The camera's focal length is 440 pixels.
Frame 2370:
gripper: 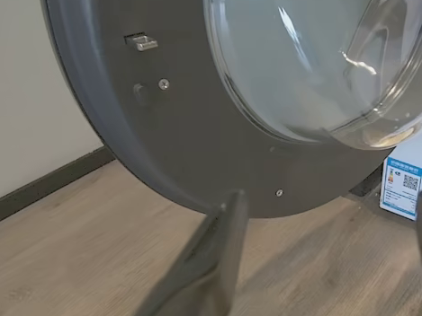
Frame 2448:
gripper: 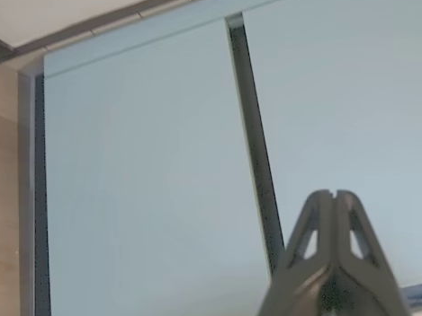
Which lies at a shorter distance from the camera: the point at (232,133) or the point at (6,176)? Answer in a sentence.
Comparing the point at (232,133) with the point at (6,176), the nearer to the camera is the point at (232,133).
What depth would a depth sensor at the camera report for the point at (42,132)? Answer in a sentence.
The point at (42,132) is at a depth of 907 mm.
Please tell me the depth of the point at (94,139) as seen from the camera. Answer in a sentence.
The scene depth at the point at (94,139) is 829 mm.
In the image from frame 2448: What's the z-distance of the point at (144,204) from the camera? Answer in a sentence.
By my estimate, the point at (144,204) is 747 mm from the camera.
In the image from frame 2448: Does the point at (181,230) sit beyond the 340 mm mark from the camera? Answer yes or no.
Yes
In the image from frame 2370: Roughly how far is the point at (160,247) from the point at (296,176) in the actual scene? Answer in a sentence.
The vector from the point at (160,247) to the point at (296,176) has a length of 510 mm.
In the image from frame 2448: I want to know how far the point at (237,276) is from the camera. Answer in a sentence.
The distance from the camera to the point at (237,276) is 642 mm.
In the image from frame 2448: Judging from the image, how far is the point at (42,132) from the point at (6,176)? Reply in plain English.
Straight-line distance, the point at (42,132) to the point at (6,176): 102 mm.
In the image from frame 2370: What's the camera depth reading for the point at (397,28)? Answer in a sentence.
Measured from the camera, the point at (397,28) is 424 mm away.
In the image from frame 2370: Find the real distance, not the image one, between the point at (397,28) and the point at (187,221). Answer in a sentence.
The real-world distance between the point at (397,28) and the point at (187,221) is approximately 630 mm.
